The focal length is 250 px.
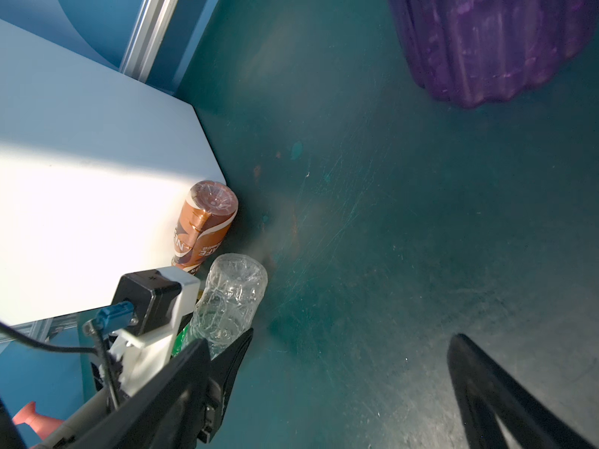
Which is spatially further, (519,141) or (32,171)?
(32,171)

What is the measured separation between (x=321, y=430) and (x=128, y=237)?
296 mm

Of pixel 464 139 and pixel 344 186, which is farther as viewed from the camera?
pixel 344 186

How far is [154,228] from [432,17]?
13.92 inches

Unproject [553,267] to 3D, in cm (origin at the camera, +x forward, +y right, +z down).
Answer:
(13.8, 15.0, 2.4)

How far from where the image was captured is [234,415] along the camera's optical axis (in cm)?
32.9

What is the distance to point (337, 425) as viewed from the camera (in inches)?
9.19

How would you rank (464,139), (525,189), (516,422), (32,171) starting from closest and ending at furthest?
(516,422) → (525,189) → (464,139) → (32,171)

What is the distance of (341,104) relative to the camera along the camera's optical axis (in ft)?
0.787

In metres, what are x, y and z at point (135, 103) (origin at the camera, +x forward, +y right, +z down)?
(0.342, -0.214, -0.150)

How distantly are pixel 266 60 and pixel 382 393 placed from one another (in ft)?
1.184

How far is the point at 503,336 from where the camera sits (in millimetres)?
154

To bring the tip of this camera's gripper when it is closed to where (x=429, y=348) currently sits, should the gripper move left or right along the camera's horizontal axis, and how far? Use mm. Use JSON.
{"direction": "right", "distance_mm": 89}

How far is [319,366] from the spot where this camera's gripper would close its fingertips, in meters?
0.172

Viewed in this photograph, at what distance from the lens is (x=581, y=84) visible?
0.421 feet

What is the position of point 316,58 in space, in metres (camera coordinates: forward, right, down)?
(0.263, 0.019, -0.168)

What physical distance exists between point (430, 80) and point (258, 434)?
36.2cm

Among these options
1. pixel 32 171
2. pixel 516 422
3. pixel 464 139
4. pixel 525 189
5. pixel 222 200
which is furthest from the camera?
pixel 222 200

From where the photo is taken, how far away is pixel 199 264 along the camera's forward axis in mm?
360

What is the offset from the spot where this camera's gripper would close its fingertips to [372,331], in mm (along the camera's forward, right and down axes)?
(117, 55, 40)

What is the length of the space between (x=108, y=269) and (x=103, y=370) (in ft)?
0.634

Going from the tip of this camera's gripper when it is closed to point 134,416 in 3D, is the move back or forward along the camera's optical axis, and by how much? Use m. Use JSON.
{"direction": "back", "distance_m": 0.029}

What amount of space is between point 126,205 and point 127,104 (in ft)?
0.426

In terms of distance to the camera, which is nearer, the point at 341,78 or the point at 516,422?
the point at 516,422

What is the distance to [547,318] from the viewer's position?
0.459 ft

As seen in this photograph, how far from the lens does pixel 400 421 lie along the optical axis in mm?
197

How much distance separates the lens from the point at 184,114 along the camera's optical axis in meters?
0.403
